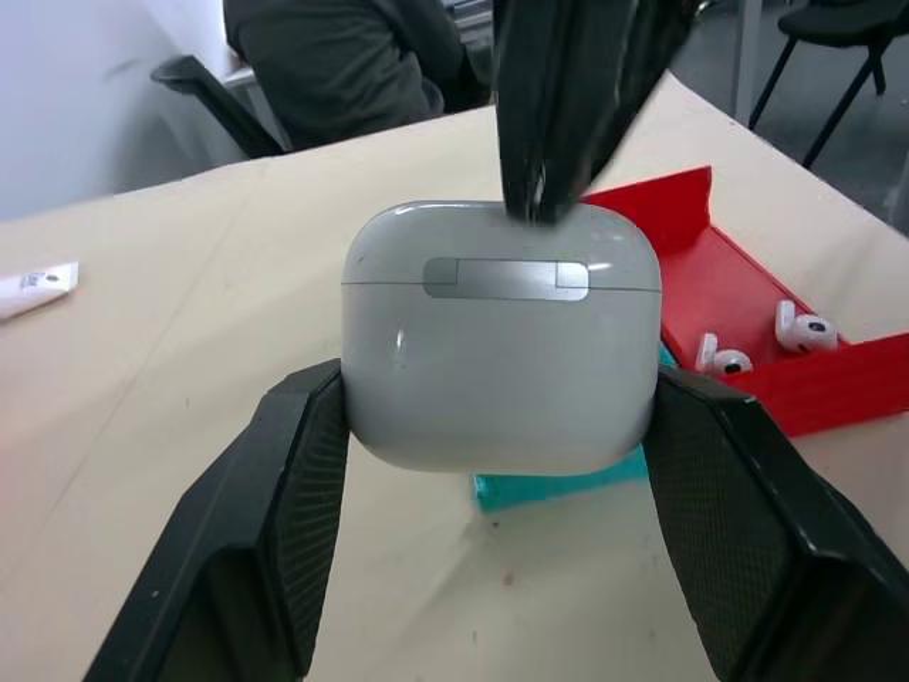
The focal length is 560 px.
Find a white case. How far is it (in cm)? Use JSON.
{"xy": [500, 338], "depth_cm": 8.7}
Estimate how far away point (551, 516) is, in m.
0.191
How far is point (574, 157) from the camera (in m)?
0.080
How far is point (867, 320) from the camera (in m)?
0.237
